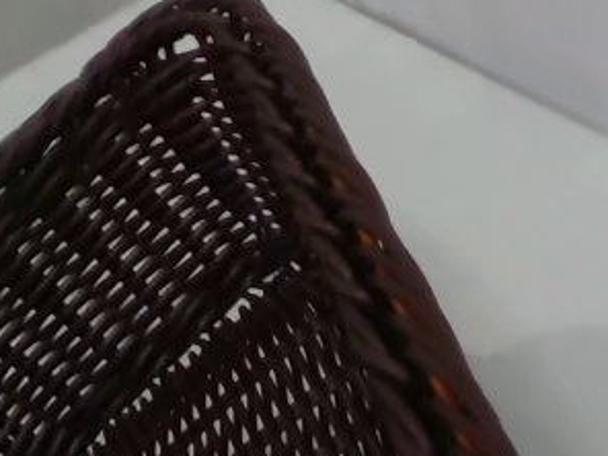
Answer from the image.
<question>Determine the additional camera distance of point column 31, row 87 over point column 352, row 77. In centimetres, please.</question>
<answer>The extra depth of point column 31, row 87 over point column 352, row 77 is 14.3 centimeters.</answer>
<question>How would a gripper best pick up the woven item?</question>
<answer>Pinch its braided rim gently</answer>
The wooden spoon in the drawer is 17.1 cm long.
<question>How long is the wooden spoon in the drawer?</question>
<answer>17.1 cm</answer>
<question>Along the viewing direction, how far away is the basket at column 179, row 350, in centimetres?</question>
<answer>The basket at column 179, row 350 is at a depth of 51.9 centimeters.</answer>
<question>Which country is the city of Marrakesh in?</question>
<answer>Morocco</answer>
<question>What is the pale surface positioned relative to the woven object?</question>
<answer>The white surface is under the dark woven basket.</answer>
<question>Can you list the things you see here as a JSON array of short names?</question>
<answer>["dark brown woven basket", "white surface"]</answer>
